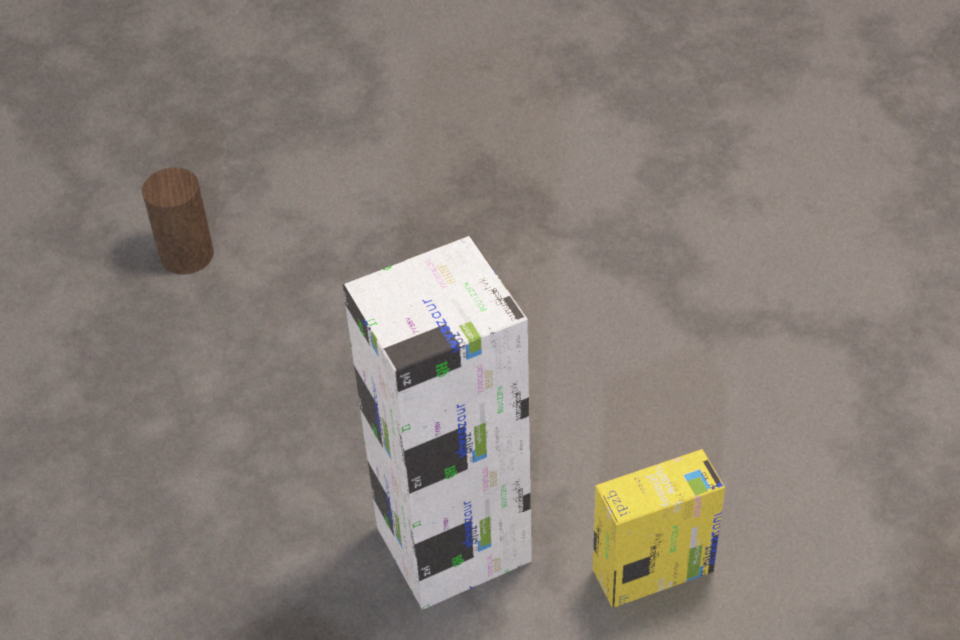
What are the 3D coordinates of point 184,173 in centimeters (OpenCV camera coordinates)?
(-20.2, -10.0, 113.4)

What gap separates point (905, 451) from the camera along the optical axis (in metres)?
1.044

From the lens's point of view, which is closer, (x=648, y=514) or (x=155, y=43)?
(x=648, y=514)

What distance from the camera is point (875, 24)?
1.318m

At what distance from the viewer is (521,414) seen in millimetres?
886

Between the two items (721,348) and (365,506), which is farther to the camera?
(721,348)

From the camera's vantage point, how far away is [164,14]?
53.38 inches

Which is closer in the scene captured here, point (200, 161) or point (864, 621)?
point (864, 621)

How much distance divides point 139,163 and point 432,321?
48.5cm

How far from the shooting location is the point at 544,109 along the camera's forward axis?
1265 millimetres

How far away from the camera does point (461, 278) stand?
0.849 meters

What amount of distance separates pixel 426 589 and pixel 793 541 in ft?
0.740

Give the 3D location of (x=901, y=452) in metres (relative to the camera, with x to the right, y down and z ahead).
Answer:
(0.266, 0.084, 1.043)

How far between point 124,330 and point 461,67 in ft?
1.150

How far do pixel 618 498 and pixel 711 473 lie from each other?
5.5 centimetres

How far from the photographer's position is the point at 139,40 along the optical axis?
133.5 cm

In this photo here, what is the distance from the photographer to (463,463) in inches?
35.15

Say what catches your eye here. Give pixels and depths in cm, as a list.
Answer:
- box (657, 527): 92.8 cm
